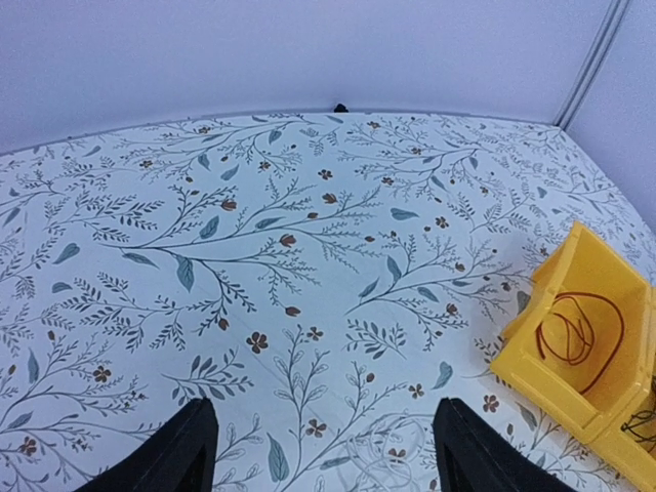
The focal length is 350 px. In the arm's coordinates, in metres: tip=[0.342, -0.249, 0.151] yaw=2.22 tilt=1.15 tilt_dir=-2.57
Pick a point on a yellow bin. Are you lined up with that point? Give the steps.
Yellow bin: pixel (577, 354)
Where the gripper would land if it went straight down: (290, 456)
Offset right in the picture ~ 0.284 m
Offset up in the picture ~ 0.070 m
Picture right, in the arm's axes = (cos(yaw), sin(yaw)) = (cos(2.22), sin(2.22)) = (-0.605, 0.797)
Picture up, in the arm's axes = (-sin(yaw), cos(yaw)) = (-0.797, -0.605)
Move = offset right * picture right + offset up * picture up = 0.284 * (-0.605, 0.797) + 0.070 * (-0.797, -0.605) = (-0.228, 0.184) m
Target = tip + move = (0.342, -0.249) + (-0.228, 0.184) = (0.114, -0.065) m
Length of the move = sqrt((-0.228)**2 + 0.184**2) = 0.293 m
Lined up (within 0.02 m)? 0.293 >= 0.02, so no
